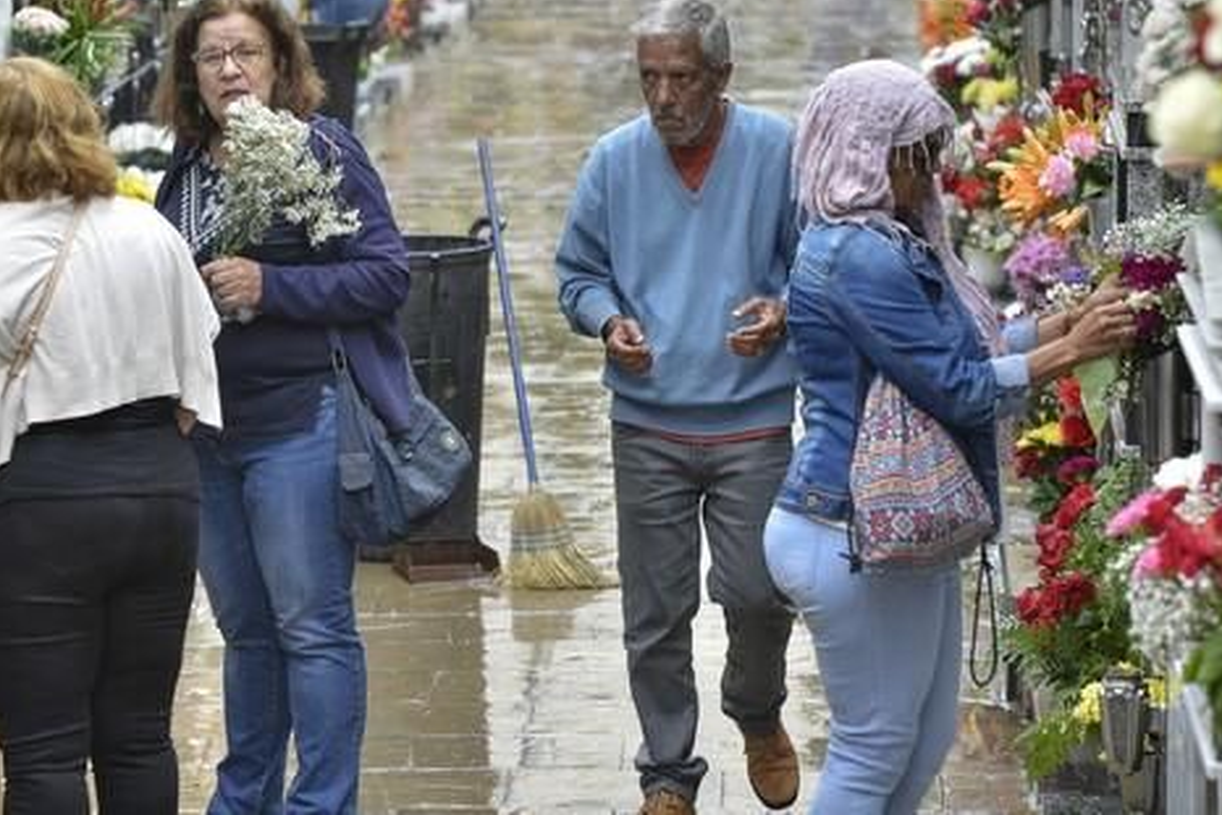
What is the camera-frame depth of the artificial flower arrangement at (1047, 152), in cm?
1775.0
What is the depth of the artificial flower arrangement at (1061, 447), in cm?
1681.2
